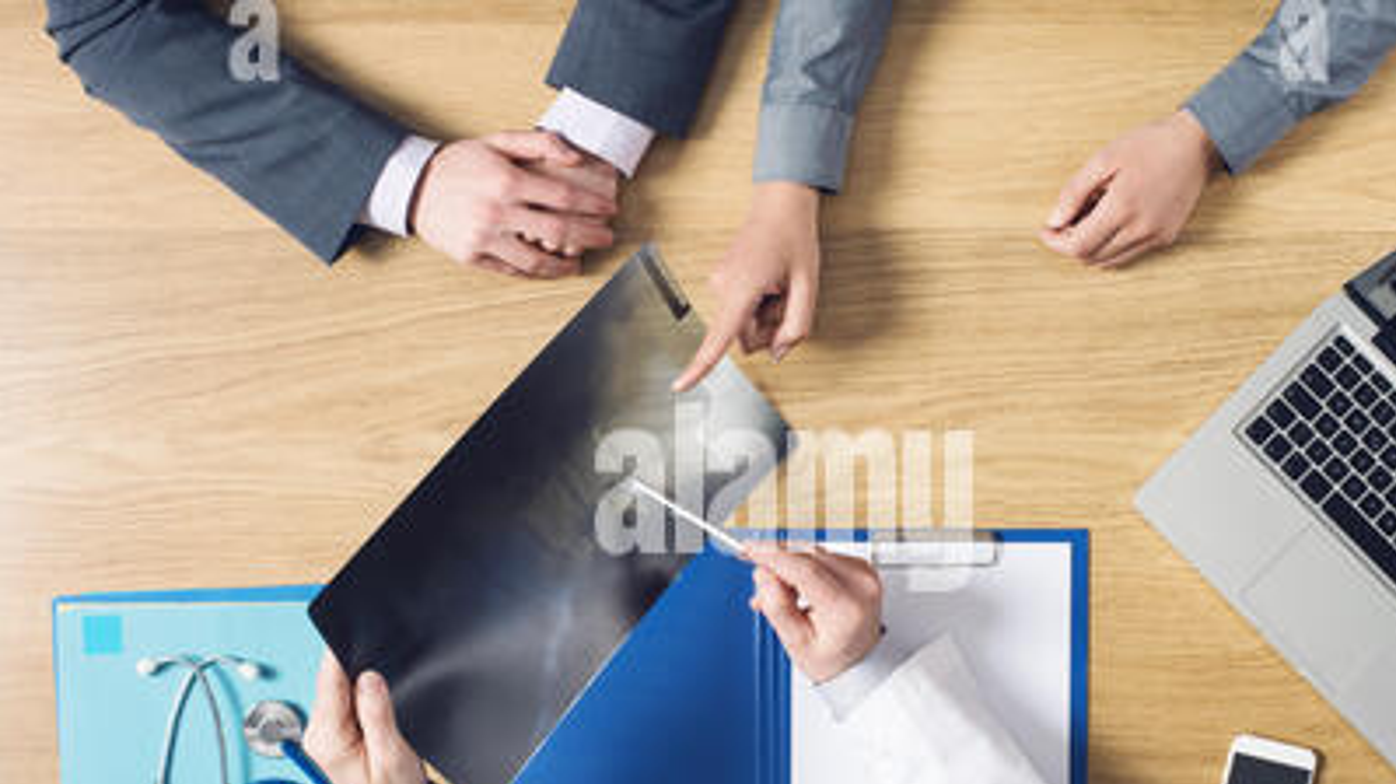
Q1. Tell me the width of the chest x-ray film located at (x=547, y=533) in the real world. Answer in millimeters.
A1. 176

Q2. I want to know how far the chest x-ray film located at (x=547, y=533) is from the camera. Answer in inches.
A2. 48.1

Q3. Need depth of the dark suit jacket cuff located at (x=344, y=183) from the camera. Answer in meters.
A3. 1.284

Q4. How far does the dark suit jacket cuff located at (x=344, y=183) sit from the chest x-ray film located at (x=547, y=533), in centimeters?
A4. 31.0

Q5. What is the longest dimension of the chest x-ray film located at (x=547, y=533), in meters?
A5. 0.357

